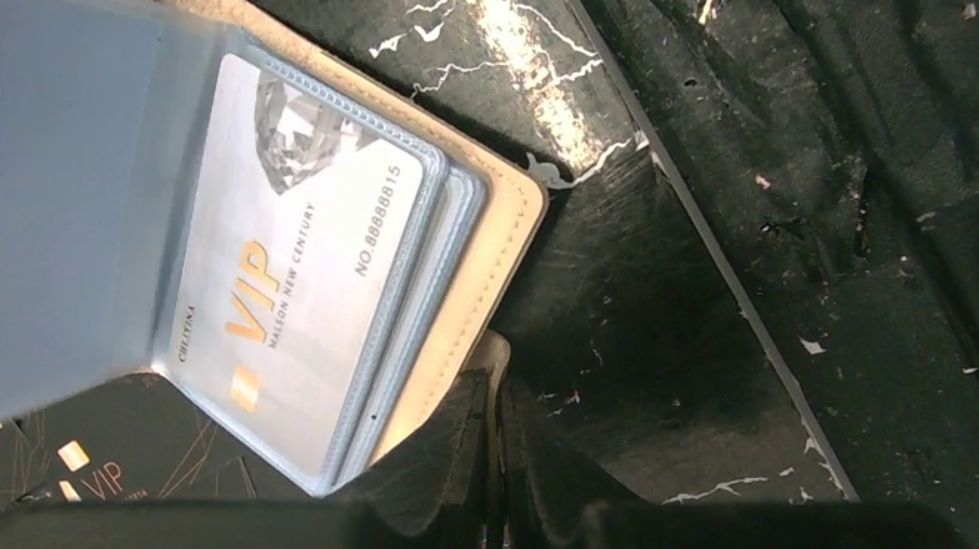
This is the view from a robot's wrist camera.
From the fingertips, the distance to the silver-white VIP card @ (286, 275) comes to 5 cm.
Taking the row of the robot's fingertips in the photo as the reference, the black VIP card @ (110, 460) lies below it.
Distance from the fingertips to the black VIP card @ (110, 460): 15 cm.
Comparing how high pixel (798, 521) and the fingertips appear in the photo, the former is lower.
